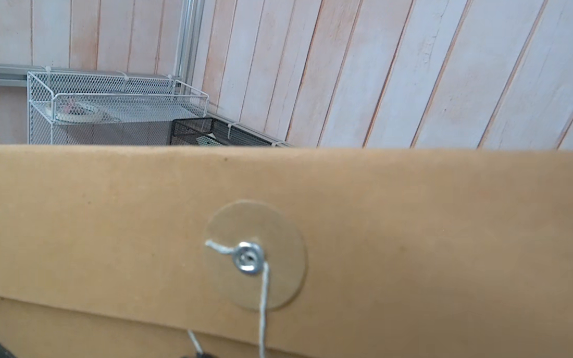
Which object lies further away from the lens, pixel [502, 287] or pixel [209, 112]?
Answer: pixel [209, 112]
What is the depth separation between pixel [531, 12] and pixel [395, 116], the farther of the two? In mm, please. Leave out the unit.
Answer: 92
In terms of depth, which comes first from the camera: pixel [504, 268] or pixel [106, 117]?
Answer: pixel [504, 268]
